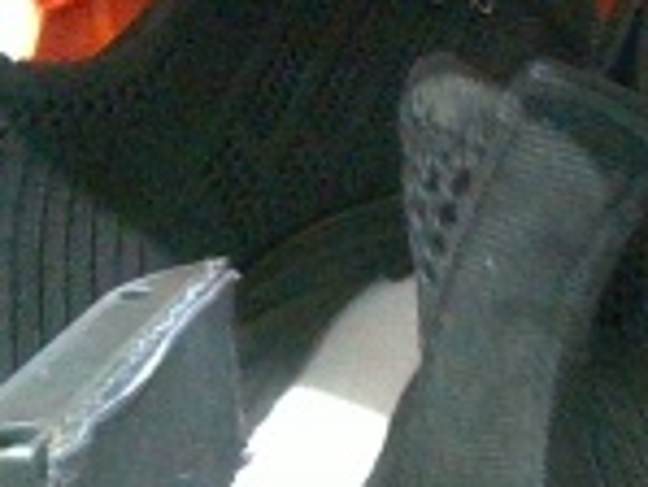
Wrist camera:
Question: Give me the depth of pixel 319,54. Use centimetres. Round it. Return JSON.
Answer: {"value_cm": 24}

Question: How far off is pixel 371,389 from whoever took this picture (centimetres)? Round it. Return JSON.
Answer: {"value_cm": 25}

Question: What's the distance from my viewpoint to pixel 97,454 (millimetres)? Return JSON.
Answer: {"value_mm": 76}

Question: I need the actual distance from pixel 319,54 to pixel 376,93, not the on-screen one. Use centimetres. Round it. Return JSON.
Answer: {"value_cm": 2}

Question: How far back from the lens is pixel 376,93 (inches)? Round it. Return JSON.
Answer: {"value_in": 10}

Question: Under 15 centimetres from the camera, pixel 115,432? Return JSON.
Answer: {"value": true}

